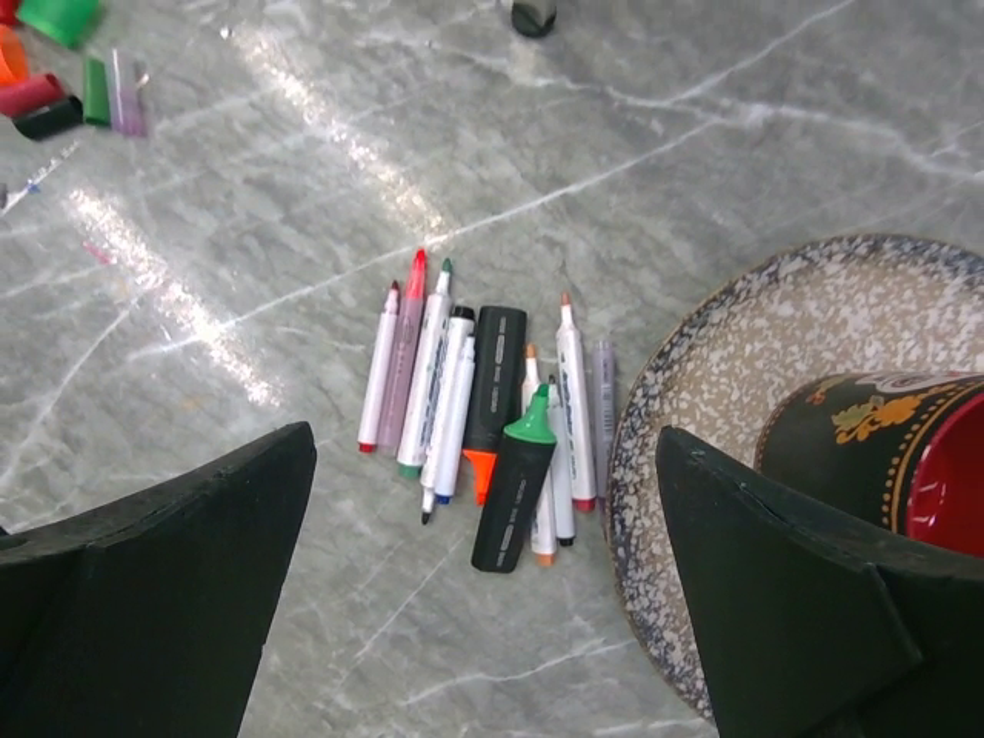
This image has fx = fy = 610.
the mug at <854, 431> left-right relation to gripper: right
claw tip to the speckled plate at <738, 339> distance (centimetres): 20.8
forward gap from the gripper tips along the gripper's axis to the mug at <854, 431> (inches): 2.1
